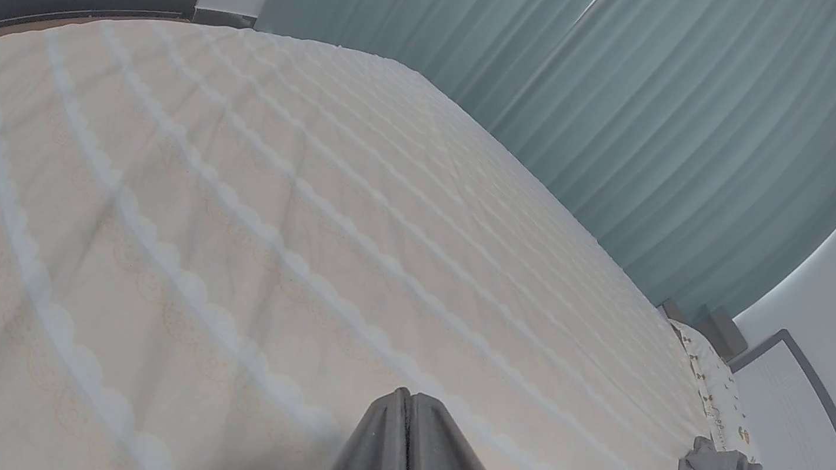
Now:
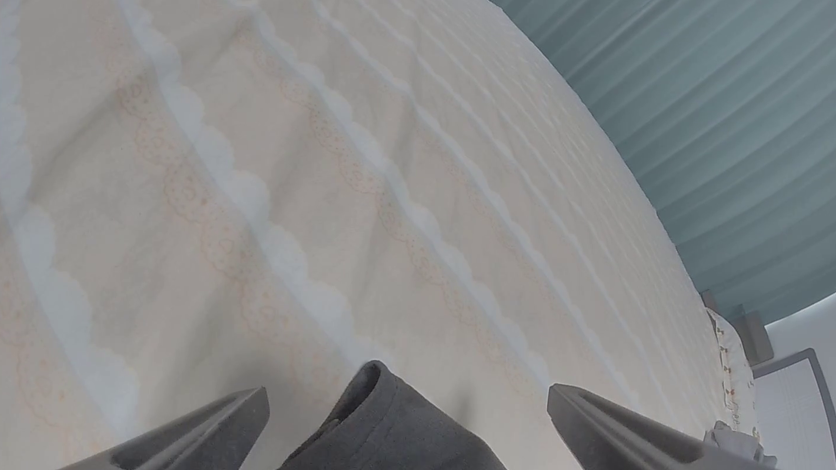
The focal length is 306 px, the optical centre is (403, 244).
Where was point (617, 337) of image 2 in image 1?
[538, 425]
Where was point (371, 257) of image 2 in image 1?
[228, 444]
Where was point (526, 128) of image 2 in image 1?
[426, 222]
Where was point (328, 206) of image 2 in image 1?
[185, 404]
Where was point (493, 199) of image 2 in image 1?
[371, 334]
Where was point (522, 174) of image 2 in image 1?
[413, 286]
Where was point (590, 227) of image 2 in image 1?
[503, 311]
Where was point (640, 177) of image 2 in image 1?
[579, 208]
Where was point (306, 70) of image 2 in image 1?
[164, 251]
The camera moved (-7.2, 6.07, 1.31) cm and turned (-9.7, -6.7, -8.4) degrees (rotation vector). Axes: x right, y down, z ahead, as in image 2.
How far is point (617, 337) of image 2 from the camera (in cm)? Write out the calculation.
Match in image 1: (538, 425)
Lens distortion: too large to triangulate
Depth ≈ 25.7 cm
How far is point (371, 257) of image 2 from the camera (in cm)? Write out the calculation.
Match in image 1: (228, 444)
Lens distortion: too large to triangulate
Depth ≈ 13.9 cm
